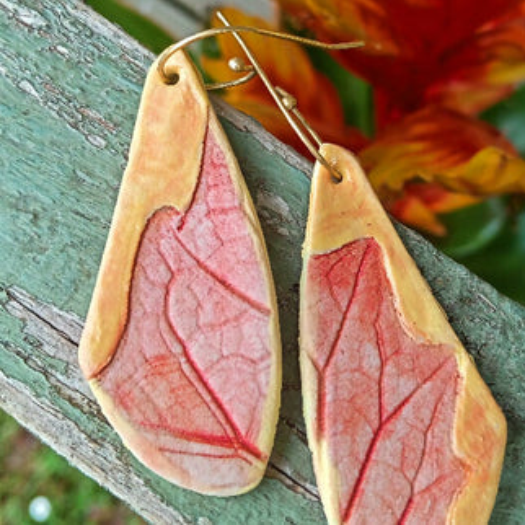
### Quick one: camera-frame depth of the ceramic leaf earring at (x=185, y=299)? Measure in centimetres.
Close to 12.4 cm.

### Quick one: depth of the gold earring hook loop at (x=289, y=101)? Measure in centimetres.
Close to 12.9 cm.

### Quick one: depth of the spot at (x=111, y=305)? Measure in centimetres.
Close to 12.3 cm.

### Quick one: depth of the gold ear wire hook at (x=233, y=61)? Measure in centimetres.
Close to 12.7 cm.

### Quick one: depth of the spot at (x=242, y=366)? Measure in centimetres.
Close to 12.4 cm.

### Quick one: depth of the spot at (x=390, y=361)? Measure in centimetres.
Close to 12.5 cm.

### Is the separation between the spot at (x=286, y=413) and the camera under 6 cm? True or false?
false

